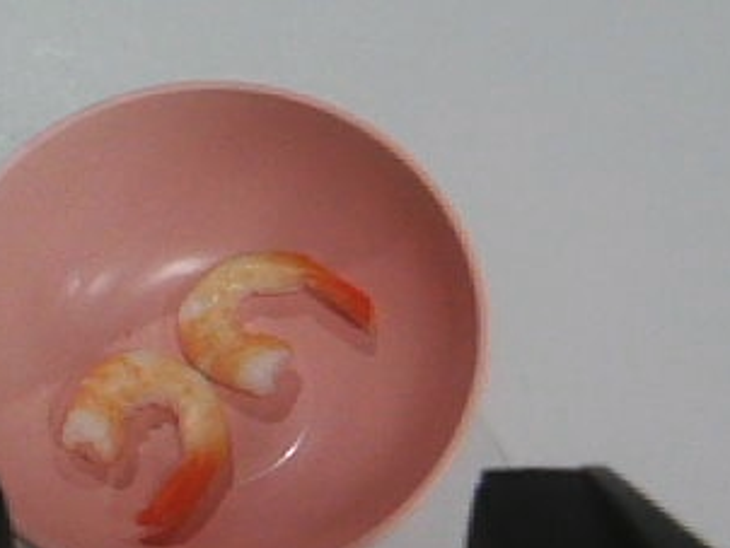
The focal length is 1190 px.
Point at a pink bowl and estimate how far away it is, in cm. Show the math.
Location: (71, 257)
Edge pixels: (21, 153), (393, 525)
Span in pixels = √((393 − 21)² + (525 − 153)²) = 526 px
True span ≈ 13.5 cm
Distance from the camera = focal length × true span / span in pixels = 1190 × 13.5 / 526 = 30.5 cm
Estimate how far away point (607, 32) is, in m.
0.402
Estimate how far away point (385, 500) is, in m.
0.284
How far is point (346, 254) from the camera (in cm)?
34.0
